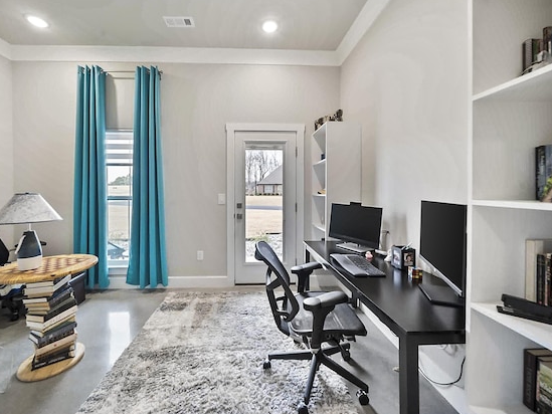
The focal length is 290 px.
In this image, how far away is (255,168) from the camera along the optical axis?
3.75m

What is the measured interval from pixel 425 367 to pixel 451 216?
112 centimetres

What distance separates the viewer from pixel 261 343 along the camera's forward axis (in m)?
2.31

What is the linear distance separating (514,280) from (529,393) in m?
0.44

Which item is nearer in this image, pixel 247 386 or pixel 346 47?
pixel 247 386

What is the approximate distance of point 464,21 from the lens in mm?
1695

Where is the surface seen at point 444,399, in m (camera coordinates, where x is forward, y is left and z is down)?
(1.77, -1.00, 1.15)

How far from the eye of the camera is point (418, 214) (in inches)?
84.2

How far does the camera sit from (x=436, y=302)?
1.46 m

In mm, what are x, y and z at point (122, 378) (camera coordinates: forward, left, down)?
(1829, 1007, 1120)

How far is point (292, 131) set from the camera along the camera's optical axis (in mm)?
3738

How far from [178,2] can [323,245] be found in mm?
2731

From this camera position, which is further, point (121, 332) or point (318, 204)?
point (318, 204)

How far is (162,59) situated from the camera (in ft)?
11.7

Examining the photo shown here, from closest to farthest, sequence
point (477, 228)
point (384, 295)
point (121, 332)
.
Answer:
point (477, 228), point (384, 295), point (121, 332)

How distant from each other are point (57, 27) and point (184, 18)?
142cm

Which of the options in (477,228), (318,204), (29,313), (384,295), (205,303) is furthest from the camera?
(318,204)

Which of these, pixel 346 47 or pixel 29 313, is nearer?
pixel 29 313

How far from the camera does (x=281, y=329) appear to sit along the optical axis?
172 cm

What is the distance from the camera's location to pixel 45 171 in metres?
3.47

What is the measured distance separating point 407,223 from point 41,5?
12.7ft

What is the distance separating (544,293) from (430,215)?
723 millimetres

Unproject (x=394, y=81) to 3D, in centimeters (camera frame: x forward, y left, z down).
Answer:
(248, -98, -104)
